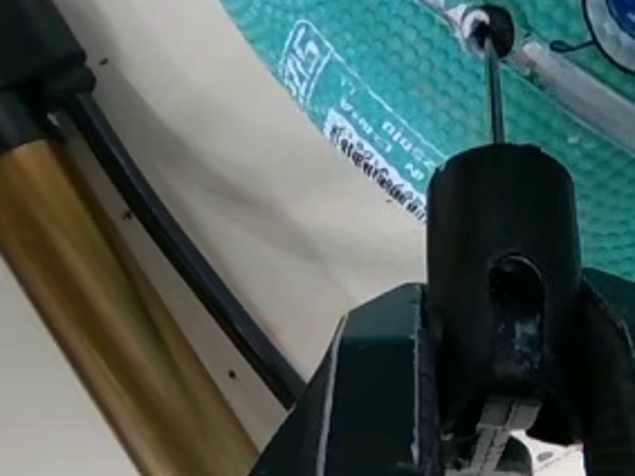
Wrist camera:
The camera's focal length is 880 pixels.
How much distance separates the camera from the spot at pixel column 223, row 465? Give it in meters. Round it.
The depth is 0.23 m.
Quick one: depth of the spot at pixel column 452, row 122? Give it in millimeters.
It's 130 mm away.
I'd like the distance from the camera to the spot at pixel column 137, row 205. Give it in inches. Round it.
Maybe 10 in.
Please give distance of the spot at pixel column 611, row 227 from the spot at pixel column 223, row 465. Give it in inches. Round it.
Around 5 in, point to point.
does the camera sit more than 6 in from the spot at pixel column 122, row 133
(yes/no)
Yes
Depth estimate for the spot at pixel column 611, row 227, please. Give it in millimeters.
The spot at pixel column 611, row 227 sits about 125 mm away.
